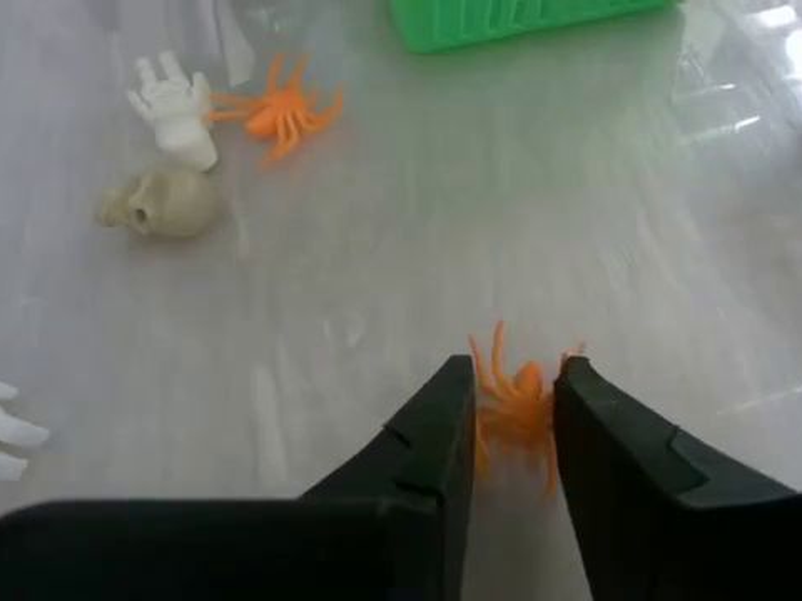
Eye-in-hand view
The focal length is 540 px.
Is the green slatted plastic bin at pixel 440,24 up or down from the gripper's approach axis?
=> Move the gripper up.
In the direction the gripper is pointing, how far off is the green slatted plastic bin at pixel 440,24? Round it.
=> 0.06 metres along the approach axis.
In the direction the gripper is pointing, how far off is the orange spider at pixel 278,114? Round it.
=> 0.05 metres along the approach axis.
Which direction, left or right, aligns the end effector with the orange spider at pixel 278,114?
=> left
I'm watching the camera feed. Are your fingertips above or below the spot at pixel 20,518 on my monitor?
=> In the picture, the fingertips are above the spot at pixel 20,518.
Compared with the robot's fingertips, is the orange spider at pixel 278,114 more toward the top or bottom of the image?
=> The orange spider at pixel 278,114 is nearer the top of the image than the robot's fingertips.
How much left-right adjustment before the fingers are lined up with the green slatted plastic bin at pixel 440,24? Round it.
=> Roughly 0.02 metres to the left.
